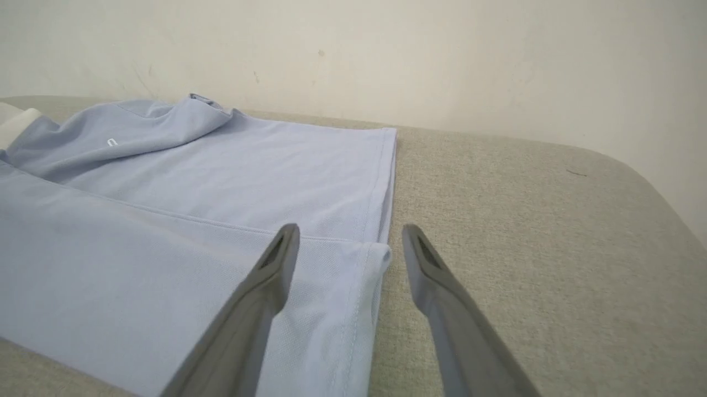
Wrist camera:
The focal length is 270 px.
### Tell me the distance from the viewpoint to point (439,160). [meters]
0.292 m

### Range to point (256,248) in meters?
0.193 m

### Point (612,277) — depth in meters?
0.192 m

### How far is point (625,367) from where the picture was taken in meters?
0.148 m

